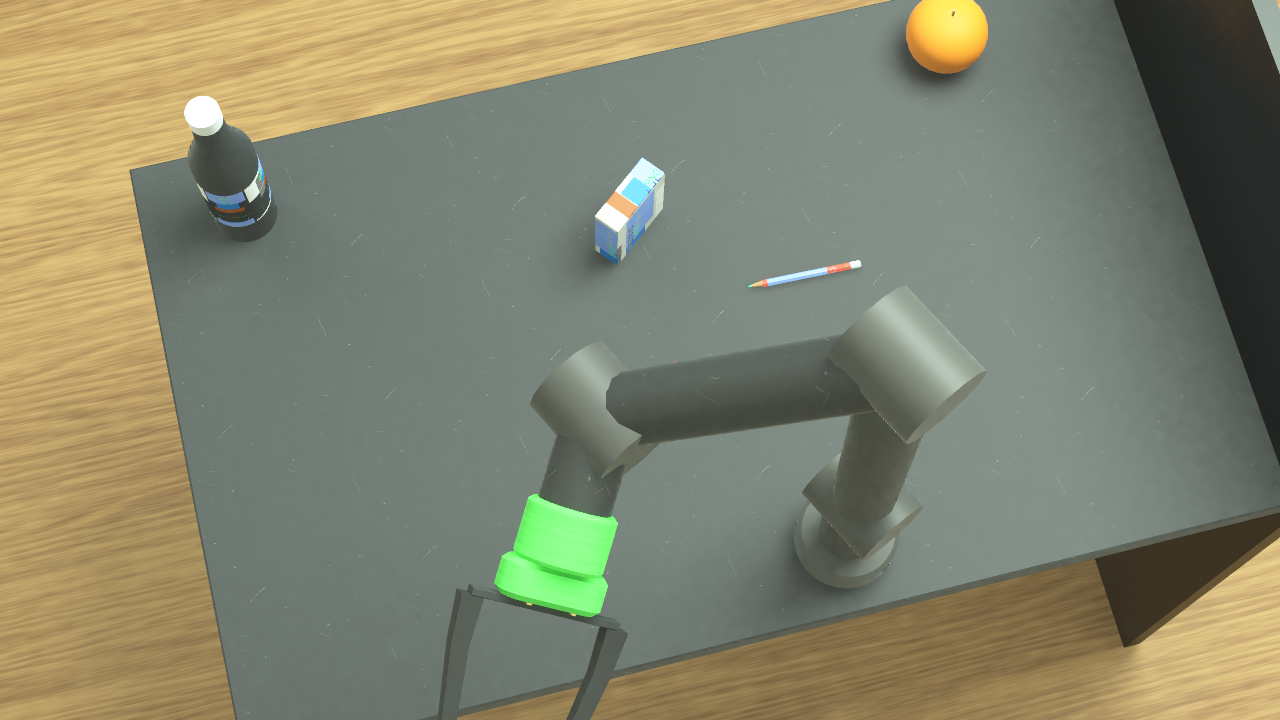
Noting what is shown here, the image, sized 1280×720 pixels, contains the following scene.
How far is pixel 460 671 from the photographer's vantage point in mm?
1497

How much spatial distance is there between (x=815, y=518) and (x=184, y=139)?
125.0cm

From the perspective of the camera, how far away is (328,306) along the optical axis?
2.00m

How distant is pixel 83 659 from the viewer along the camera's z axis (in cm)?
258.0

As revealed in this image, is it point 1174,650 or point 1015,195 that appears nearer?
point 1015,195

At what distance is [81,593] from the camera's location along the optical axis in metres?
2.60

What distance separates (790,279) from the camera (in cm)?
200.7

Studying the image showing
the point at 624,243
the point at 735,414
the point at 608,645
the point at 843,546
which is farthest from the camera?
the point at 624,243

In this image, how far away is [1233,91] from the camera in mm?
1866

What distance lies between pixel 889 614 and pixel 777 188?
2.512ft

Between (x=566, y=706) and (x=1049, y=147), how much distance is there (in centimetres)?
94.7

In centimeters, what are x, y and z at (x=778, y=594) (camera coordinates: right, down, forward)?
(12.6, 21.3, 191.9)

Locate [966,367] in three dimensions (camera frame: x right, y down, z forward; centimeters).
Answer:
(20.9, 0.5, 135.0)

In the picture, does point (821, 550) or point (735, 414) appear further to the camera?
point (821, 550)

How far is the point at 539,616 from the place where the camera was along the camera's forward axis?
6.264 feet

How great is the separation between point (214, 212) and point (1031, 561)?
820 mm

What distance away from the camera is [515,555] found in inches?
59.13
